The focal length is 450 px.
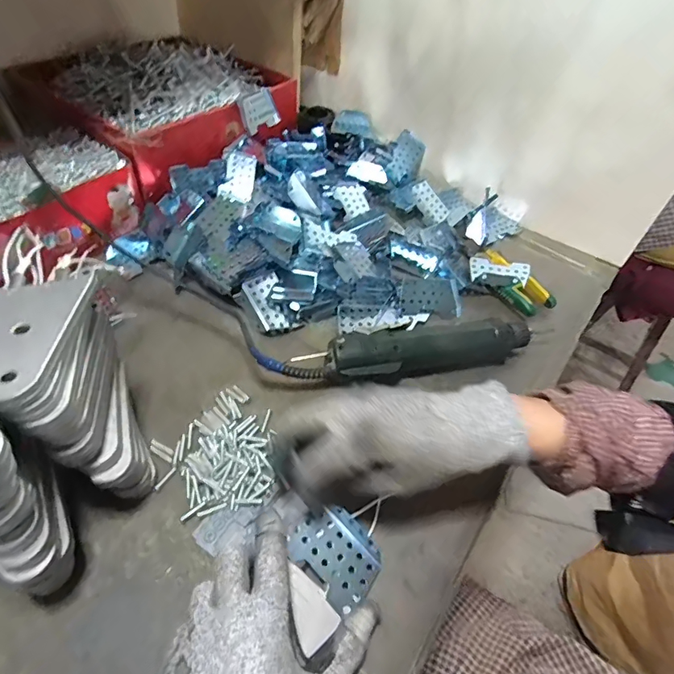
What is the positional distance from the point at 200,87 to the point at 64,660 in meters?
0.638

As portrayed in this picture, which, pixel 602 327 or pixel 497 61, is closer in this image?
pixel 497 61

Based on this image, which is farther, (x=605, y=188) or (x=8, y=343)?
(x=605, y=188)

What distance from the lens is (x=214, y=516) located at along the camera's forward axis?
1.117 ft

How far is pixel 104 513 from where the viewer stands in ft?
1.106

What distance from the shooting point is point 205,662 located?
241 mm

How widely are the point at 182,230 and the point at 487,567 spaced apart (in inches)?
41.31

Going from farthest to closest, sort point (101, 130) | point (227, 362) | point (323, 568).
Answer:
1. point (101, 130)
2. point (227, 362)
3. point (323, 568)

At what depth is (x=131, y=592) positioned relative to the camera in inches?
11.96

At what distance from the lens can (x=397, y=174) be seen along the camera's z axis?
2.213ft

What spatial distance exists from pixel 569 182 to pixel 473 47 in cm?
21.6

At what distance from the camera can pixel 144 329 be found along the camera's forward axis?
45.8cm

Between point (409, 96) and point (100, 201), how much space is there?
1.462ft

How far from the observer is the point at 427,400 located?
314mm

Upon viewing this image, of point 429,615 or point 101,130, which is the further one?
point 101,130

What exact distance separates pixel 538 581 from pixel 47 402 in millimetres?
1173

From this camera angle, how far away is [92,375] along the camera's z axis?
11.69 inches

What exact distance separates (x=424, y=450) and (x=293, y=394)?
16.4 centimetres

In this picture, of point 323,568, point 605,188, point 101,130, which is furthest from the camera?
point 605,188

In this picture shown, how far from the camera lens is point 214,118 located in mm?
579

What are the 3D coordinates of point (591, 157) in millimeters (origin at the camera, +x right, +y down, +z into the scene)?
(325, -229, 574)

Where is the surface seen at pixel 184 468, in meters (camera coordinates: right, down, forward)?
(-0.124, 0.106, 0.363)

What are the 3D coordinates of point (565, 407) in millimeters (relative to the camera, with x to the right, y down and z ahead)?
(160, 49, 315)
